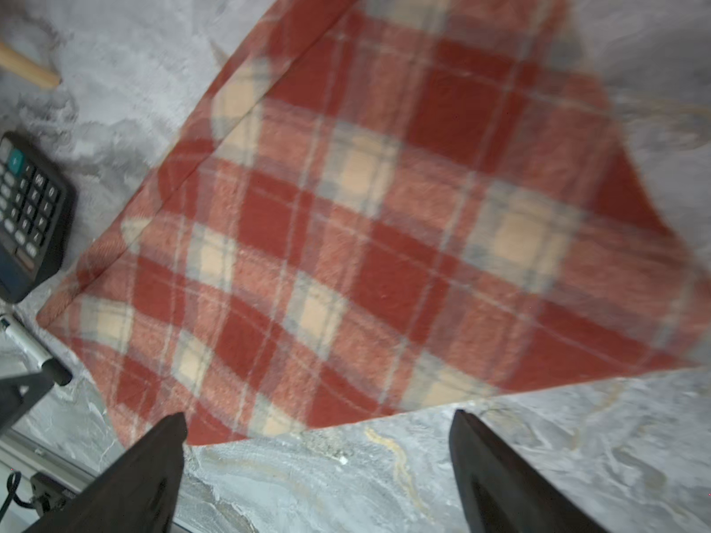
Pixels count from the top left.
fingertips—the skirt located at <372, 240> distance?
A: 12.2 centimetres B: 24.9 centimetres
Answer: A
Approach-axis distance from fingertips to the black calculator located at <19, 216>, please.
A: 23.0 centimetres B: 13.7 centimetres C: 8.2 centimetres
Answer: A
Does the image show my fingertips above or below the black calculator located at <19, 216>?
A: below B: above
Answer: A
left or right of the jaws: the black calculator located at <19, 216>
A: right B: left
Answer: B
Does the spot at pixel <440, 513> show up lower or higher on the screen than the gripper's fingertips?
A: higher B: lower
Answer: B
